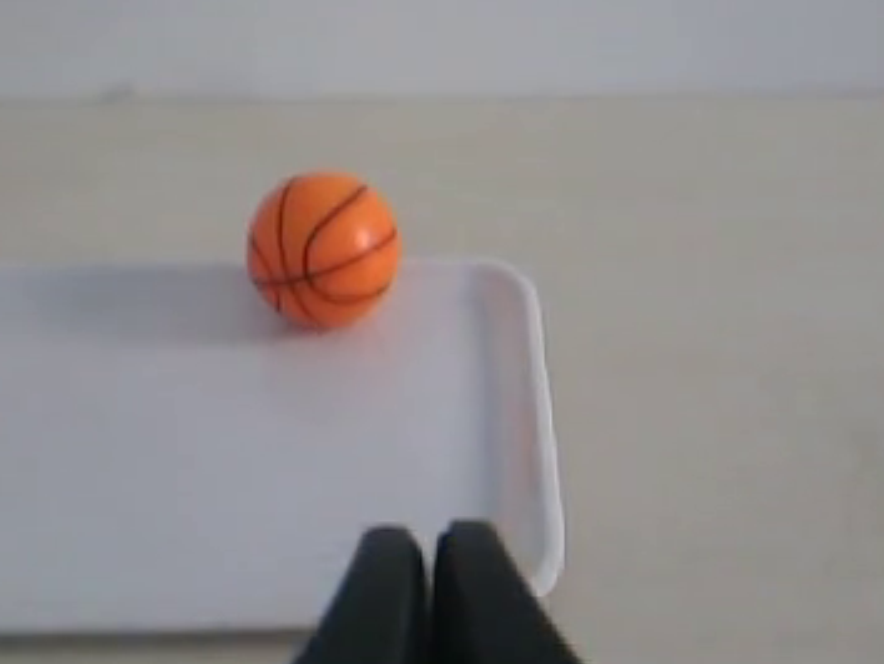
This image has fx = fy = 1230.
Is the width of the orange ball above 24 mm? yes
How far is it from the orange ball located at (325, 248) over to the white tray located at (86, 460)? 113 mm
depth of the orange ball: 455 mm
